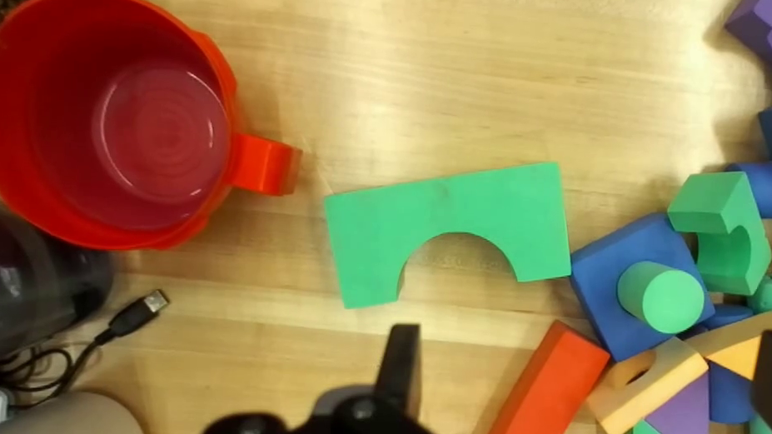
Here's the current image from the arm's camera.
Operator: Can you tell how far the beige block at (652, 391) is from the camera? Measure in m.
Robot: 0.380 m
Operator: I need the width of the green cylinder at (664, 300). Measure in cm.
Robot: 3.6 cm
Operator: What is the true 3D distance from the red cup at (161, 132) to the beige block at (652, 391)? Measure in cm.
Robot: 36.0 cm
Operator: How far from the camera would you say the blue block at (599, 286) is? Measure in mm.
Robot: 405 mm
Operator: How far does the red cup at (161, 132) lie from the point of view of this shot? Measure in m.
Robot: 0.405 m
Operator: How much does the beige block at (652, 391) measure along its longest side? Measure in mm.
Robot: 77 mm
